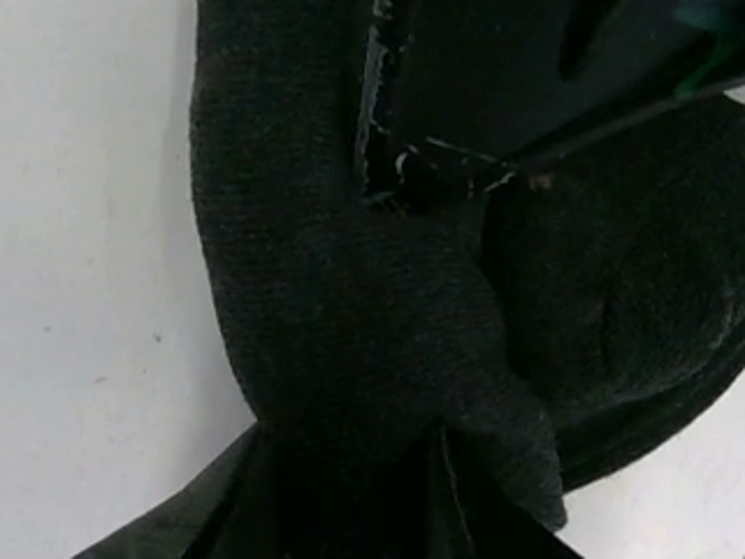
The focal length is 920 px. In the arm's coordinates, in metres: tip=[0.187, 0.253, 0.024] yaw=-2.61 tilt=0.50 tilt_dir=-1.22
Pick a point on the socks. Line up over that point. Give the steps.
Socks: pixel (346, 309)
Spot straight below the gripper: (354, 440)
Error right in the image: about -0.002 m
Error up in the image: about 0.029 m
Image right, in the arm's axes = (cos(yaw), sin(yaw)) = (cos(-2.61), sin(-2.61)) = (-0.862, -0.507)
Image up, in the arm's axes = (-sin(yaw), cos(yaw)) = (0.507, -0.862)
Move = error right * image right + error up * image up = -0.002 * (-0.862, -0.507) + 0.029 * (0.507, -0.862) = (0.016, -0.024) m
New position = tip + move = (0.187, 0.253) + (0.016, -0.024) = (0.203, 0.229) m
Length of the move = sqrt(0.016^2 + (-0.024)^2) = 0.029 m
Lined up to begin with (within 0.02 m)? 0.029 >= 0.02, so no
